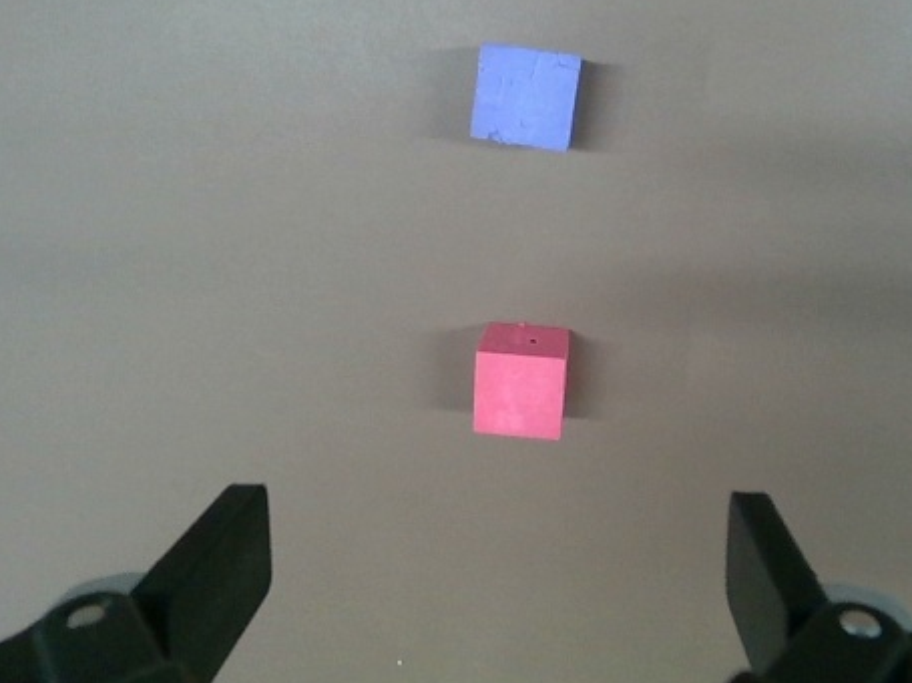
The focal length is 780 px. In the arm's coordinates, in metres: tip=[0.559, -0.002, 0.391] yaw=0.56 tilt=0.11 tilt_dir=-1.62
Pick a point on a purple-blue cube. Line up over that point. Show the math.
Purple-blue cube: pixel (525, 99)
Where the gripper would land: (568, 231)
Offset right in the picture: about -0.023 m
Offset up in the picture: about 0.093 m
Picture right, in the arm's axes = (cos(yaw), sin(yaw)) = (cos(0.56), sin(0.56)) = (0.847, 0.531)
Picture up, in the arm's axes = (-sin(yaw), cos(yaw)) = (-0.531, 0.847)
Move = offset right * picture right + offset up * picture up = -0.023 * (0.847, 0.531) + 0.093 * (-0.531, 0.847) = (-0.069, 0.067) m
Goal = tip + move = (0.559, -0.002) + (-0.069, 0.067) = (0.490, 0.065) m
Distance to move = sqrt((-0.069)^2 + 0.067^2) = 0.096 m
Lined up already (within 0.02 m)? 0.096 >= 0.02, so no
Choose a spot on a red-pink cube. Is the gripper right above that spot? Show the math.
Red-pink cube: pixel (521, 384)
Where the gripper would land: (568, 231)
Offset right in the picture: about -0.031 m
Offset up in the picture: about -0.094 m
Picture right, in the arm's axes = (cos(yaw), sin(yaw)) = (cos(0.56), sin(0.56)) = (0.847, 0.531)
Picture up, in the arm's axes = (-sin(yaw), cos(yaw)) = (-0.531, 0.847)
Move = offset right * picture right + offset up * picture up = -0.031 * (0.847, 0.531) + (-0.094) * (-0.531, 0.847) = (0.024, -0.096) m
Goal = tip + move = (0.559, -0.002) + (0.024, -0.096) = (0.583, -0.098) m
Distance to move = sqrt(0.024^2 + (-0.096)^2) = 0.099 m
Lined up (within 0.02 m)? 0.099 >= 0.02, so no
